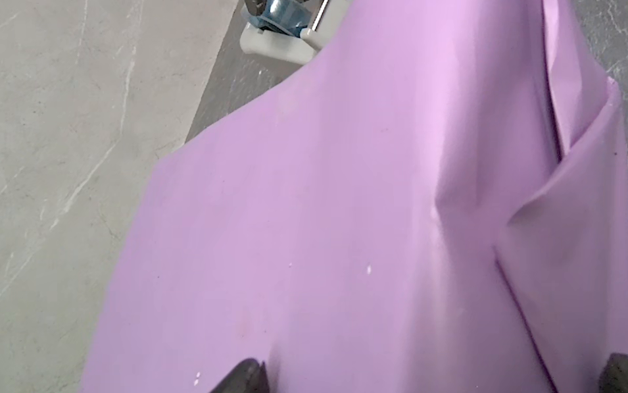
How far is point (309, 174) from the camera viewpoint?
12.6 cm

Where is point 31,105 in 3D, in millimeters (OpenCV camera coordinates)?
(-270, -90, 529)

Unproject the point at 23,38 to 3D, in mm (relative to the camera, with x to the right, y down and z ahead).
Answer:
(-283, -154, 529)

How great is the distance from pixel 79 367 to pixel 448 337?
0.54 m

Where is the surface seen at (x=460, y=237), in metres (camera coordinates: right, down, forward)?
(0.024, 0.006, 0.069)

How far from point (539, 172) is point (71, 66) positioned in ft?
1.87

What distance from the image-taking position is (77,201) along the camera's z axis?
0.54 m

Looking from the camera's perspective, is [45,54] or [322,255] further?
[45,54]

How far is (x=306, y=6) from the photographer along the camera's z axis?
0.29 metres

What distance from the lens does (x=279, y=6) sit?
0.29m

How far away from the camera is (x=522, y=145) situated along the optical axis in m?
0.07

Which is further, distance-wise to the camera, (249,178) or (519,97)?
(249,178)

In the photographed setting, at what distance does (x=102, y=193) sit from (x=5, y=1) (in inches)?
7.91

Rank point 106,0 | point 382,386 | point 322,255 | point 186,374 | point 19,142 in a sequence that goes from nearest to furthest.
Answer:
point 382,386
point 322,255
point 186,374
point 19,142
point 106,0

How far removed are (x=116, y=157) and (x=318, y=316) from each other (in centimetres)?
51.5

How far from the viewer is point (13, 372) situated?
509mm

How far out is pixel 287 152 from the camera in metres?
0.14

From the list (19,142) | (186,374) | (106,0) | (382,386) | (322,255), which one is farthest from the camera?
(106,0)

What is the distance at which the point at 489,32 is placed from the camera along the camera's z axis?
0.07 meters

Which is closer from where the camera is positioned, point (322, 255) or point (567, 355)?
point (567, 355)

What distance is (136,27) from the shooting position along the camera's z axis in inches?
22.97

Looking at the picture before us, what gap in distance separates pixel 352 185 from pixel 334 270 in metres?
0.02

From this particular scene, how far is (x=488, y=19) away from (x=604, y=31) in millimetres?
97
